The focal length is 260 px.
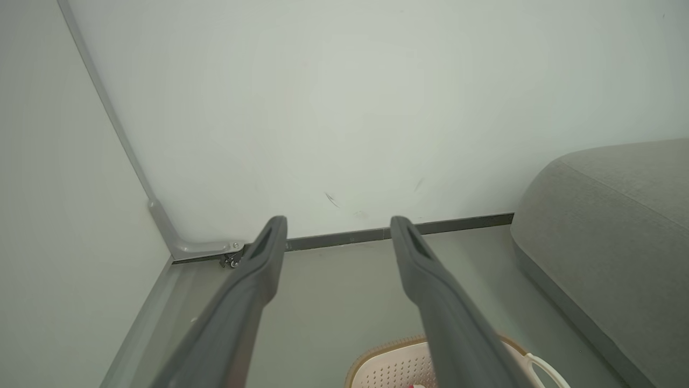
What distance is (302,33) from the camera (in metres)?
0.584

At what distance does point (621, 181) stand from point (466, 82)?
0.397 m

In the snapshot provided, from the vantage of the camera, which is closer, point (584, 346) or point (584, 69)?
point (584, 346)

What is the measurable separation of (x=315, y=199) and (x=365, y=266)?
0.258 meters

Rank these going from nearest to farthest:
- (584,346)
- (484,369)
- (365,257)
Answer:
(484,369) → (584,346) → (365,257)

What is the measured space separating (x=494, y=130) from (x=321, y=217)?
576 millimetres

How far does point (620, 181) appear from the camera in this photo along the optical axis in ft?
1.472

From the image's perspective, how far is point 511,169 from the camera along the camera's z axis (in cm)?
81.4

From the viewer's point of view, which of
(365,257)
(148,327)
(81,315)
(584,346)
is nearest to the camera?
(81,315)

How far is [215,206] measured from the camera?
0.787 metres

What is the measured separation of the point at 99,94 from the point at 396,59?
719mm

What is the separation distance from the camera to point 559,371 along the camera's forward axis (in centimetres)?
51.9

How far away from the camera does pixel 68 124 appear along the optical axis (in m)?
0.502

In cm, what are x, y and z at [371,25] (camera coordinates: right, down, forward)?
(6.1, -41.2, 58.4)

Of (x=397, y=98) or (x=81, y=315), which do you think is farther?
(x=397, y=98)

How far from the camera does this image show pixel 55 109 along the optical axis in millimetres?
476

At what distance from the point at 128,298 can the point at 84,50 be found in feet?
1.904

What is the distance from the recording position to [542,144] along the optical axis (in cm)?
77.4

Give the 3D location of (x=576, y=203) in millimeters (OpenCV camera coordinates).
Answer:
(465, -4, 505)

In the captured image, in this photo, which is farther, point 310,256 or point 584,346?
point 310,256

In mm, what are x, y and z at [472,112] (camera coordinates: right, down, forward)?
(351, -254, 707)

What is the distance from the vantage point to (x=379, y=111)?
687 millimetres

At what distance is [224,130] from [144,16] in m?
0.286
